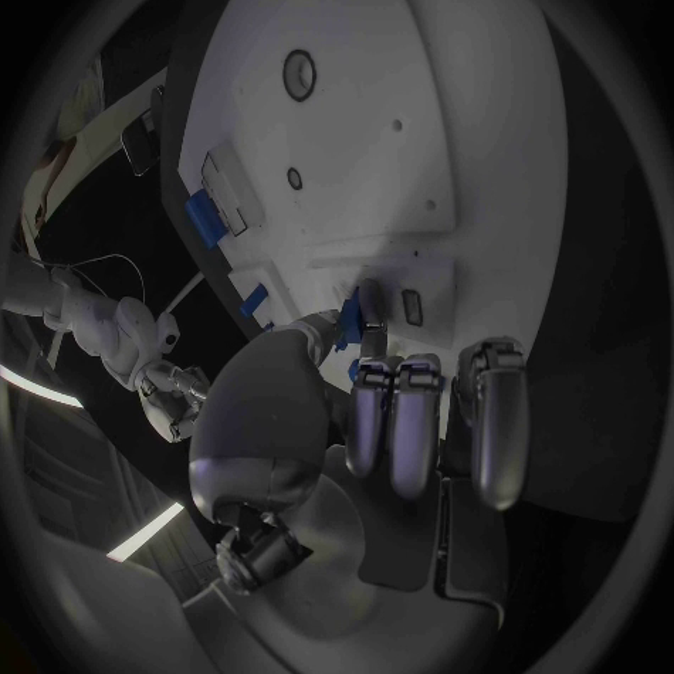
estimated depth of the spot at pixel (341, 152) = 8.1 centimetres
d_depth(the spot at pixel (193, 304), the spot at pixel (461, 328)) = 110.9 centimetres
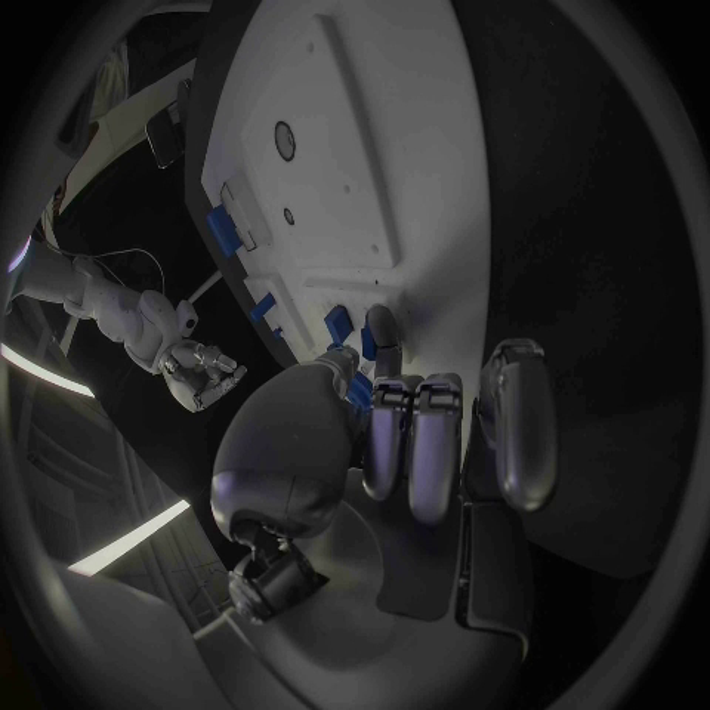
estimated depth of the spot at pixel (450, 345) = 12.7 centimetres
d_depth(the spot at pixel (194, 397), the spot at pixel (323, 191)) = 17.6 centimetres
